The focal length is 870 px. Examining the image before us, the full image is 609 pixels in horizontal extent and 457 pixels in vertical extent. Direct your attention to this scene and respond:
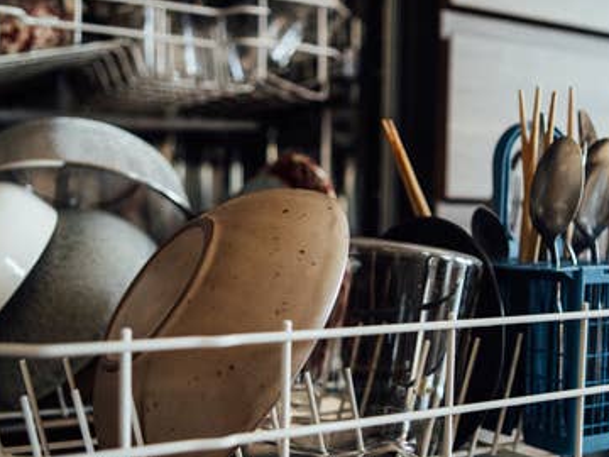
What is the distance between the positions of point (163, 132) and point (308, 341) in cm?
72

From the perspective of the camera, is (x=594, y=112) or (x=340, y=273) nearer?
(x=340, y=273)

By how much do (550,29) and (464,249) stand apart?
50 centimetres

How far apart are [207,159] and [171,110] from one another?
0.08 m

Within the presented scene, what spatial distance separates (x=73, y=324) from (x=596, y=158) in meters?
0.39

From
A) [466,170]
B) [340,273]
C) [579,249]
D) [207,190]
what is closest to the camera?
[340,273]

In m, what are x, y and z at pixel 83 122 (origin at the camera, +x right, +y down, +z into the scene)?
(-0.17, -0.08, 0.71)

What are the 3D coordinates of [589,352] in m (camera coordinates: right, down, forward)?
(0.18, 0.08, 0.55)

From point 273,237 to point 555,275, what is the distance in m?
0.19

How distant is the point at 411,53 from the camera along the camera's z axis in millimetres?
912

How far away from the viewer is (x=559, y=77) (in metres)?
0.98

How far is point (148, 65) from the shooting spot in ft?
2.77

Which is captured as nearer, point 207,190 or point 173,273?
point 173,273

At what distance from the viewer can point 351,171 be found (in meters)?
0.93

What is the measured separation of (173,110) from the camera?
42.6 inches

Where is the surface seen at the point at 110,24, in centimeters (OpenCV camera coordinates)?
(-20, -21, 94)

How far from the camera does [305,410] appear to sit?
65 cm

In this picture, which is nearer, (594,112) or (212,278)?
(212,278)

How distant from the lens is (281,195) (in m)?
0.50

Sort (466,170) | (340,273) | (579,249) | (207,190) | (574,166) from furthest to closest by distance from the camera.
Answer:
(207,190) > (466,170) > (579,249) > (574,166) > (340,273)

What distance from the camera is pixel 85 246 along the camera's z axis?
67cm

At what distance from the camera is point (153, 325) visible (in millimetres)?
485

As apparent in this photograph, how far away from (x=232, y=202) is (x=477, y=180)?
453 mm
